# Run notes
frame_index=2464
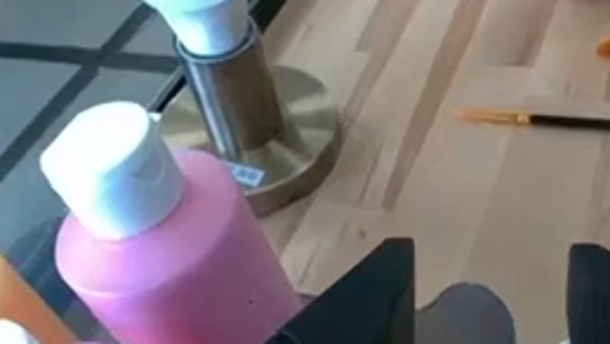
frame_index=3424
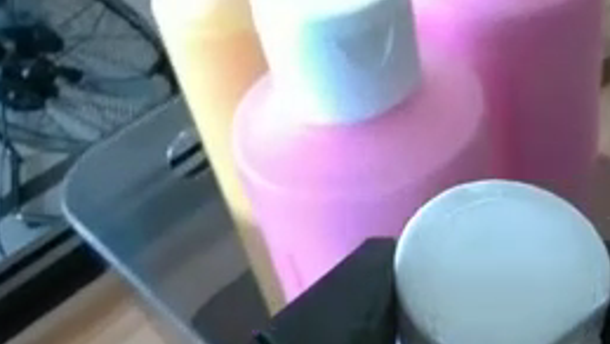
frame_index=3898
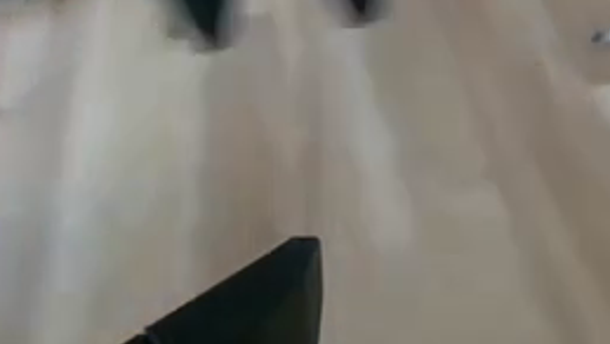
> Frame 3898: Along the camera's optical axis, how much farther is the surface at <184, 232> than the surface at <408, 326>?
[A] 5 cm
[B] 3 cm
A
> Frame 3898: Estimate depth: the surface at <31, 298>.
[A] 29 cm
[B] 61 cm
A
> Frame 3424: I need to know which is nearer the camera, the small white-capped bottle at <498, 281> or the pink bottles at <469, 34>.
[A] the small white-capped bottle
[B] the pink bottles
A
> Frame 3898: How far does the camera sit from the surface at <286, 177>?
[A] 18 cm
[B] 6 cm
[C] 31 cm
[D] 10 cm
C
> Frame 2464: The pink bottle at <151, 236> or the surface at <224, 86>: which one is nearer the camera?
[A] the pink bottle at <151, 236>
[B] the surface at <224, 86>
A
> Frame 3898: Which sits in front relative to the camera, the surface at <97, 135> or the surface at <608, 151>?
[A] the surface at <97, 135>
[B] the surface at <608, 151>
B
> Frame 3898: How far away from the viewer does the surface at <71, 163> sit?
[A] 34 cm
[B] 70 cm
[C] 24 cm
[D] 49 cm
A
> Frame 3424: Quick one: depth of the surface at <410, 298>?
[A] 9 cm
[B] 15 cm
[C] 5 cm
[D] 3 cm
A
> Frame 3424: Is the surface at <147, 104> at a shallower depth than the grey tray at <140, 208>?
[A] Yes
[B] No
B
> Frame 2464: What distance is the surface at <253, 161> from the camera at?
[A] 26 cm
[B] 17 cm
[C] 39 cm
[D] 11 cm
C
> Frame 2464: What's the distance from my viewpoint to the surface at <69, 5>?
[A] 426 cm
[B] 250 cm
B
